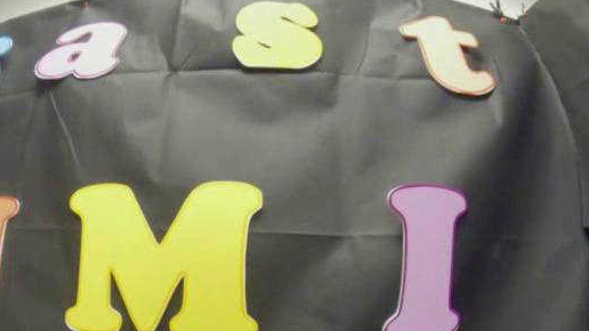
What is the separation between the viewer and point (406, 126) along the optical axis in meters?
0.75

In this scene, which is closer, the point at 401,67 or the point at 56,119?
the point at 56,119

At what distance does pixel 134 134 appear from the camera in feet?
2.18

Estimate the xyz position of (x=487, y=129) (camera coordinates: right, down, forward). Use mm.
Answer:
(428, -122, 738)

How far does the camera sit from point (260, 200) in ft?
2.05

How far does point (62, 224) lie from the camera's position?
57.0cm

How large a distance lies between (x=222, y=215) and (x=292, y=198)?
0.13 meters

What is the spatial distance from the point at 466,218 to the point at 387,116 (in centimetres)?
27.7

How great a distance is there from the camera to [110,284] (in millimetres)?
528

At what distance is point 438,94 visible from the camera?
794 millimetres

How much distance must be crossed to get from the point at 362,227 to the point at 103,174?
479 millimetres

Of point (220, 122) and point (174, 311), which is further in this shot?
point (220, 122)

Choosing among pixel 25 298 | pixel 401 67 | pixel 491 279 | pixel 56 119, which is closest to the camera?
pixel 25 298

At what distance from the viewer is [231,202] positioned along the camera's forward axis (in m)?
0.61

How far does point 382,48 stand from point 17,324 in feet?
3.44

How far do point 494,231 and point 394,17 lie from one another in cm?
67.8

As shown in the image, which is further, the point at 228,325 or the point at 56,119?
the point at 56,119

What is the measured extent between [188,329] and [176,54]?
2.177 ft

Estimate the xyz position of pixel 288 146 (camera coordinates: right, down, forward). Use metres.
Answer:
(-0.011, -0.041, 0.694)

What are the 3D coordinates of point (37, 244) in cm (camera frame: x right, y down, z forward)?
(-47.3, 13.9, 54.5)

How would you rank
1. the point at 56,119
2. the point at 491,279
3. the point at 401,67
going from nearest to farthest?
the point at 491,279
the point at 56,119
the point at 401,67

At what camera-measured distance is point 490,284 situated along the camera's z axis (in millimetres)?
591

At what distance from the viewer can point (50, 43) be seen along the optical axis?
2.636 ft
